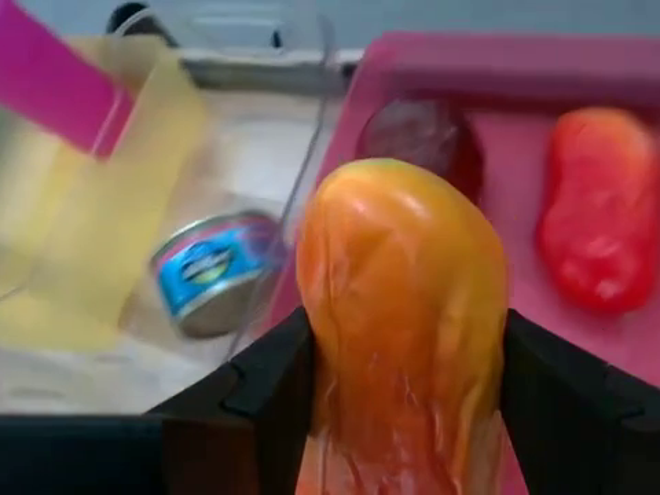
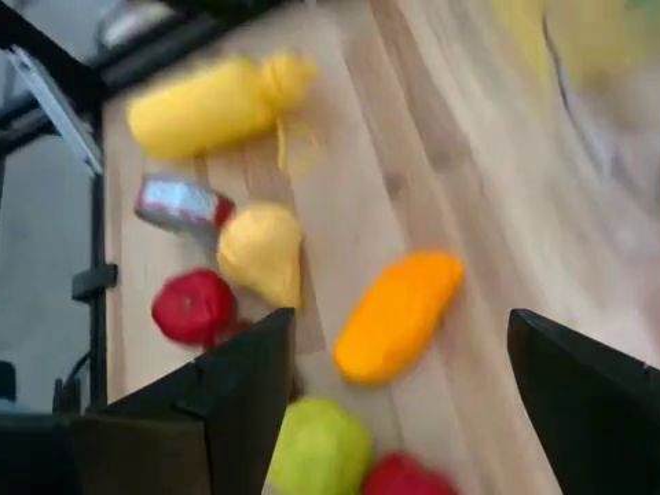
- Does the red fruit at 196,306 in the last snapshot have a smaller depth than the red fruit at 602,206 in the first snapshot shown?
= nope
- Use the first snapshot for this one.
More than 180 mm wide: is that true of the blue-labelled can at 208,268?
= nope
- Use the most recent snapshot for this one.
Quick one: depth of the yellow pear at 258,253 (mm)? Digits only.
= 351
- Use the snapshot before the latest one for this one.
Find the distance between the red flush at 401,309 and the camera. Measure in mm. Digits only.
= 84
